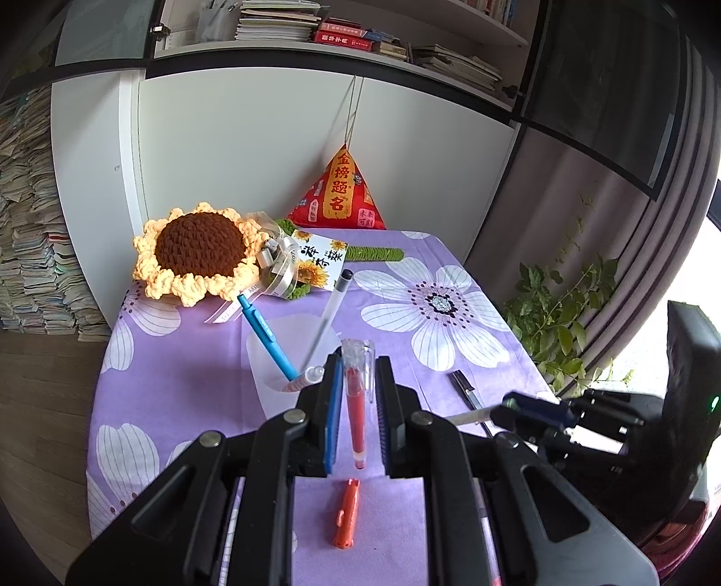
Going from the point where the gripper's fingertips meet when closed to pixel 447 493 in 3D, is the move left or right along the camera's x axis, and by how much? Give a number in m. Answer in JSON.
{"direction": "right", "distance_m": 0.020}

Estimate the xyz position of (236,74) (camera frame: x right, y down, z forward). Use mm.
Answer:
(-268, -468, 400)

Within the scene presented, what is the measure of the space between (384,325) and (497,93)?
0.896m

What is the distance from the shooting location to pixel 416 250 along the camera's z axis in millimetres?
532

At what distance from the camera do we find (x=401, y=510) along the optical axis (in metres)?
0.192

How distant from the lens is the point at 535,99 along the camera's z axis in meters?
0.583

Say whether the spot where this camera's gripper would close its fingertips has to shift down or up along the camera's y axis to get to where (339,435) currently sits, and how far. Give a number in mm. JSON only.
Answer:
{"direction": "down", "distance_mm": 102}

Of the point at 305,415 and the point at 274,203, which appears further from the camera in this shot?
the point at 274,203

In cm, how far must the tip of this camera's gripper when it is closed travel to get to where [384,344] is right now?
21.3

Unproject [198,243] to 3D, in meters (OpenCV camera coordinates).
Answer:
(-0.207, -0.064, 0.300)

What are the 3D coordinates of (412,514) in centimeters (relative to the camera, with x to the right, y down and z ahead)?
(4.5, 20.0, 19.0)

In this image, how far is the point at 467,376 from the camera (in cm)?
32.7

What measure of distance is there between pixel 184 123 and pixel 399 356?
2.109 feet

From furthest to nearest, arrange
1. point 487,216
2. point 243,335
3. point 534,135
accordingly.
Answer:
point 487,216
point 534,135
point 243,335

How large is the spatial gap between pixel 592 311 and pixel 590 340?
0.085m

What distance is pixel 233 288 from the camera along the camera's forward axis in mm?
307

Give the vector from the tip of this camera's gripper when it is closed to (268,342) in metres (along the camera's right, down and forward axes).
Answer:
(-0.070, 0.002, 0.067)

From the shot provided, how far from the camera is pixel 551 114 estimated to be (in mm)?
551

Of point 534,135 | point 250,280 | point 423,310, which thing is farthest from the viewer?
point 534,135

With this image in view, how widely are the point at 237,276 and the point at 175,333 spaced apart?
11.0 cm

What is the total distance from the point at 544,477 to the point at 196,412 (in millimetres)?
281

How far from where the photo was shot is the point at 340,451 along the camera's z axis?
0.229 m

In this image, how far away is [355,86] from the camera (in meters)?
0.503

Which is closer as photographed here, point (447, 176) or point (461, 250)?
point (447, 176)

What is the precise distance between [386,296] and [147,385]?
0.343m

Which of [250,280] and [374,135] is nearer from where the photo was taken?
[250,280]

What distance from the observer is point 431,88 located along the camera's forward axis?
0.560 m
